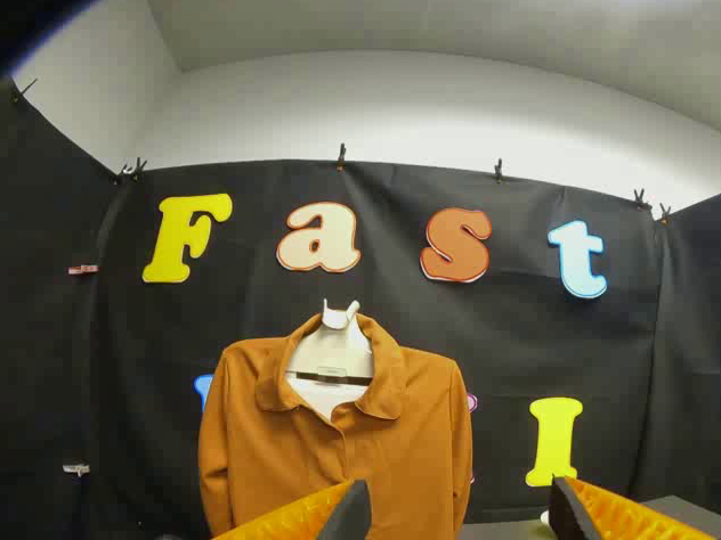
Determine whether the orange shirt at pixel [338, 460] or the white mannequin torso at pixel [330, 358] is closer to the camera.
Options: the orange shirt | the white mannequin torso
the orange shirt
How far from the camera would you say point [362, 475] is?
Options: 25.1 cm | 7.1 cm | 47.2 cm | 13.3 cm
47.2 cm
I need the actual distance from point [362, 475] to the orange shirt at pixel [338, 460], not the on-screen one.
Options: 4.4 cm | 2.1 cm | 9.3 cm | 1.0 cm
4.4 cm
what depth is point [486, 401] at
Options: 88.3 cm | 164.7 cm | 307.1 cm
88.3 cm
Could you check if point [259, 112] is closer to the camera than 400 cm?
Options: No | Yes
Yes
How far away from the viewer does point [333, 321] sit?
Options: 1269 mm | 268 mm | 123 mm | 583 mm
583 mm
